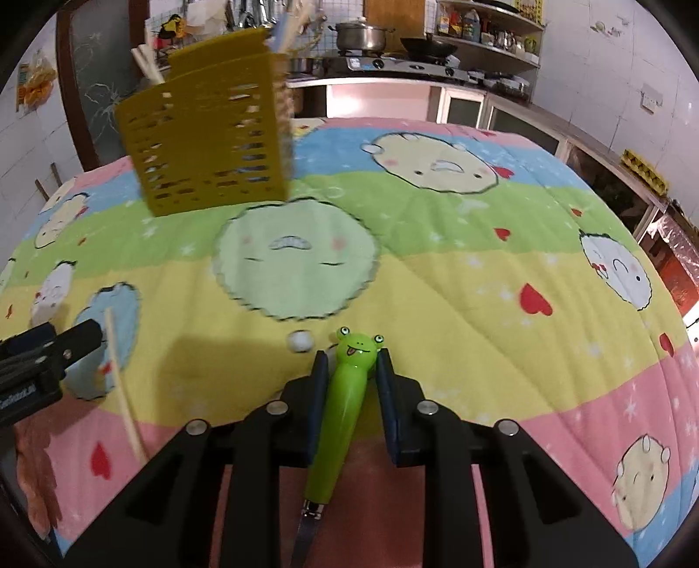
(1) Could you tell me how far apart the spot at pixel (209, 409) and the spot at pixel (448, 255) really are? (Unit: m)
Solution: 0.170 metres
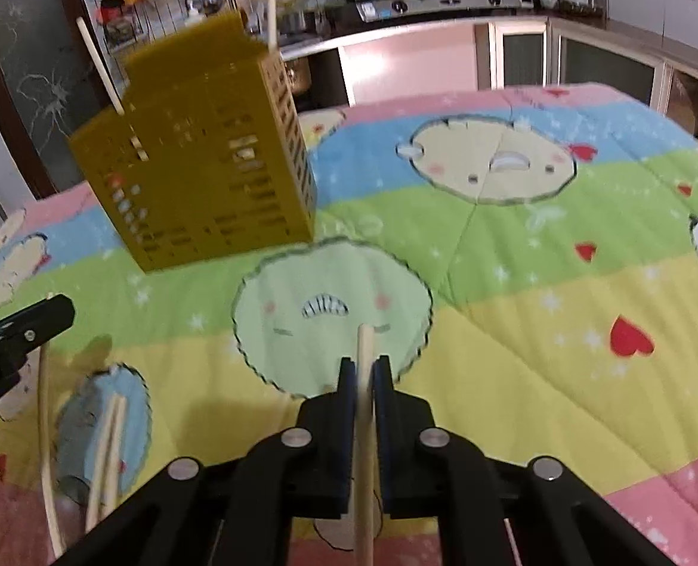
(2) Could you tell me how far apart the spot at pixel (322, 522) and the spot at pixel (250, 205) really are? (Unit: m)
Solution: 0.190 metres
